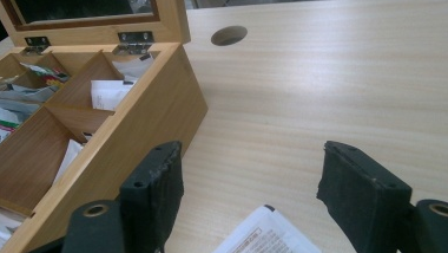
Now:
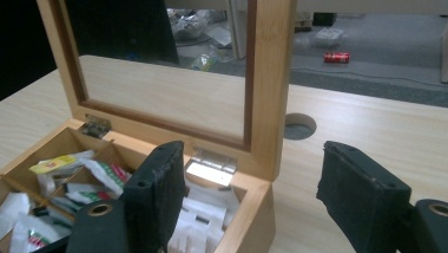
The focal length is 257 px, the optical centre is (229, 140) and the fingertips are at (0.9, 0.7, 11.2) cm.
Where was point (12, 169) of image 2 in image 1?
out of view
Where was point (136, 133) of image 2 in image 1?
[70, 40]
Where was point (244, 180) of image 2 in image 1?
[159, 46]
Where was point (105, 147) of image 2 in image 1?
[45, 56]
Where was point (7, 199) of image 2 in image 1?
out of view
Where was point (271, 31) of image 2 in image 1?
out of view
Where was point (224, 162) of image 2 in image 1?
[144, 39]
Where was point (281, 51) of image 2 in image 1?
out of view
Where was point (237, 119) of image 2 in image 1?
out of view
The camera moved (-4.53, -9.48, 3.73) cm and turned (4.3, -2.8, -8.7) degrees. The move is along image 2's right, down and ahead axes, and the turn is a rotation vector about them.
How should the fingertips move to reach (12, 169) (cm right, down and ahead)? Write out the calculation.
In image 1: out of view, so can't triangulate
Depth ≈ 22.7 cm
Right of the camera ≈ -19.4 cm
Down from the camera ≈ 2.6 cm
From the fingertips = (right, down, depth) − fingertips = (-19.4, 2.6, 22.7) − (0.9, 0.7, 11.2) = (-20.3, 1.9, 11.5) cm
Is that point where the fingertips would close? no
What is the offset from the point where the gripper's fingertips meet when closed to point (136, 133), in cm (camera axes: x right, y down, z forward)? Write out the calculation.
In image 1: (70, 40)
Lens distortion: small
With the camera's turn undone = (70, 40) rotated by (-4.3, 2.8, 8.7) degrees = (105, 43)
Shift in y = 43 − 133 = -90 px
Pixels from centre = 43 − 140 = -97 px
Depth = (focal length × move down − pixels from centre × move ahead) / shift = (257 × (-9.48) − (-97) × 3.73) / (-90) = (-2436.36 − (-361.81)) / (-90) = -2074.55 / (-90) = 23.1 cm
Right of the camera = (x − centre x) × depth / focal length = (136 − 229) × 23.1 / 257 = -8.4 cm
Down from the camera = (y − centre y) × depth / focal length = (133 − 140) × 23.1 / 257 = -0.6 cm
From the fingertips = (right, down, depth) − fingertips = (-8.4, -0.6, 23.1) − (0.9, 0.7, 11.2) = (-9.3, -1.3, 11.9) cm
Is that point where the fingertips would close? no
